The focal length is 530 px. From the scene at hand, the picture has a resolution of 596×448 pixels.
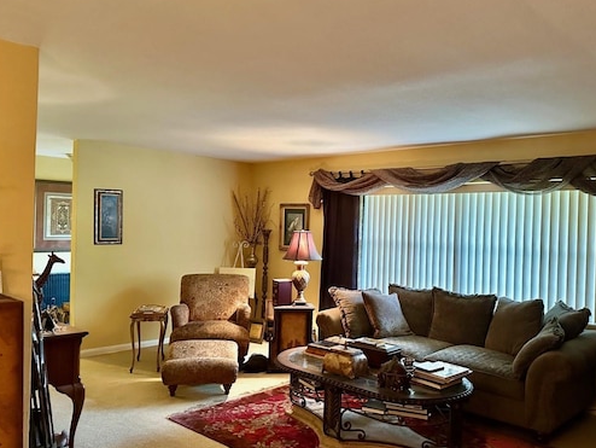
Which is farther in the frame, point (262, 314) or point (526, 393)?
point (262, 314)

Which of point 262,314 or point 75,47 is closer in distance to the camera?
point 75,47

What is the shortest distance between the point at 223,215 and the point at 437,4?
5332mm

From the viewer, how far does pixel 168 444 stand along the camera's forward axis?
351 cm

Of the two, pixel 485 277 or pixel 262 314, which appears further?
pixel 262 314

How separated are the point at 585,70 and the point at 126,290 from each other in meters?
5.11

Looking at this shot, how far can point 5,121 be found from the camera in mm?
2599

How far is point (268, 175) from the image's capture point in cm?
705

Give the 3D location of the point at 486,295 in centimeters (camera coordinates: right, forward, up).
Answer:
(175, 484, -66)

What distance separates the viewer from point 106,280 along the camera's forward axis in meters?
5.95

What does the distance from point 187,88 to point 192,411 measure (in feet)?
7.98

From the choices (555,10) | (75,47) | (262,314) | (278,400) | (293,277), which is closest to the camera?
(555,10)

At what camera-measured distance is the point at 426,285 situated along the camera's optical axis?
18.2 feet

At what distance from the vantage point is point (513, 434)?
149 inches

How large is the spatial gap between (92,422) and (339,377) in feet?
6.14

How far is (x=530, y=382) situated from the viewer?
3.63 m

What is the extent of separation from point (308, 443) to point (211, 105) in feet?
7.98

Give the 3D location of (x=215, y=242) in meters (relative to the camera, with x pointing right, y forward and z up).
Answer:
(-1.08, 6.97, -0.24)

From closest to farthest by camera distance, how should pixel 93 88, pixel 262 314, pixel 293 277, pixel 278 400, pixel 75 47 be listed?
pixel 75 47, pixel 93 88, pixel 278 400, pixel 293 277, pixel 262 314

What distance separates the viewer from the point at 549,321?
4114 millimetres

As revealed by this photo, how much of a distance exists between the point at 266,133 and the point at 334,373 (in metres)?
2.32

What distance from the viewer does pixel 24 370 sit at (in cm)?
268

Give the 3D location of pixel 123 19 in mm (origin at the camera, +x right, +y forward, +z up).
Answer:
(-732, 2261, 856)
